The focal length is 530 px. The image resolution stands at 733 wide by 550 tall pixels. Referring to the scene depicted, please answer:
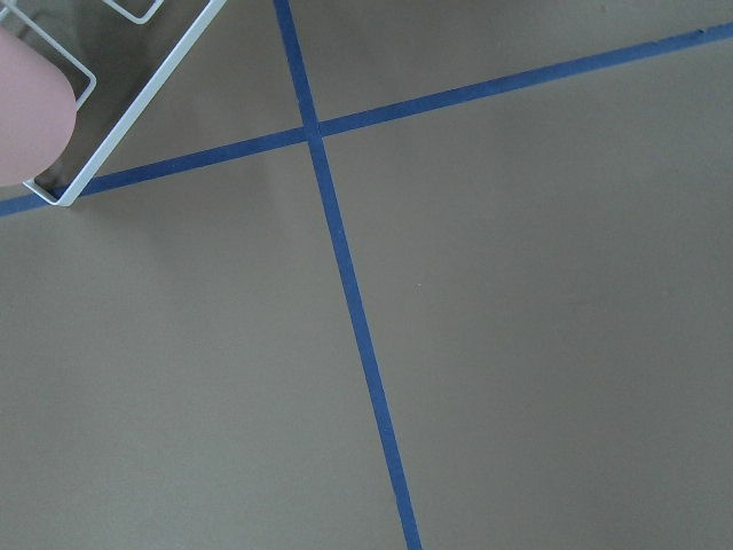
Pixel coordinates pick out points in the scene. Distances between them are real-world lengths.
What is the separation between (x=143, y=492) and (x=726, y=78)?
1.571 feet

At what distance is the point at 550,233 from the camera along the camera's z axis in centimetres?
35.5

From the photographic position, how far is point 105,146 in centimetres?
34.0

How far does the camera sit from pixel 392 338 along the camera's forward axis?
0.358 metres

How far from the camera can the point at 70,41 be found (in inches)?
13.56

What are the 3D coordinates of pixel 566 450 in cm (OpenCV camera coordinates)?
(13.6, 11.8, 36.3)

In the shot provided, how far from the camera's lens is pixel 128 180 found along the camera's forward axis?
350 millimetres

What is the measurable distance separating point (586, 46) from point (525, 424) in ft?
0.834

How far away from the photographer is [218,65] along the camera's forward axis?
1.140ft

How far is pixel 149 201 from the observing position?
352 millimetres

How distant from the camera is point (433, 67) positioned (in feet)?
1.143

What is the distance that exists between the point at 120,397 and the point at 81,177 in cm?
14.7

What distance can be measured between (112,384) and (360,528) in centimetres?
19.4

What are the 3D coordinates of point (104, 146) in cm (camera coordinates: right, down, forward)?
(-16.7, -8.4, 33.9)

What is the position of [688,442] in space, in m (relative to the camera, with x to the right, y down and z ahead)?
(0.220, 0.113, 0.363)

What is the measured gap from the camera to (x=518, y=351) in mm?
359

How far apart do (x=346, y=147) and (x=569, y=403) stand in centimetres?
22.9

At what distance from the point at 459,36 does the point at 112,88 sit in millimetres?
229
